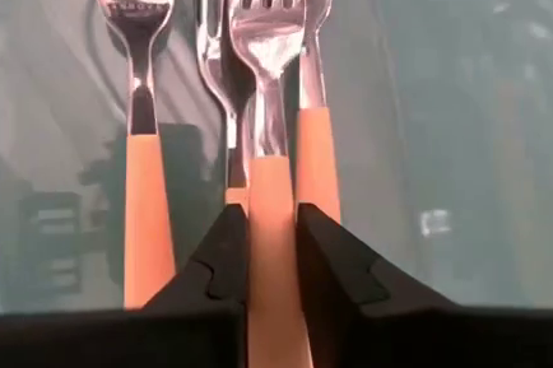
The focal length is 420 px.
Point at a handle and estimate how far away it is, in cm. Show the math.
Pixel: (147, 242)
Endpoints: (125, 220), (168, 220)
Apparent span = 168 - 125 = 43 px
Real span ≈ 1.3 cm
Distance from the camera = focal length * real span / apparent span = 420 * 1.3 / 43 = 12.7 cm
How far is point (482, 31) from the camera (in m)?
0.159
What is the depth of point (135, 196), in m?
0.121
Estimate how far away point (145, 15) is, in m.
0.124
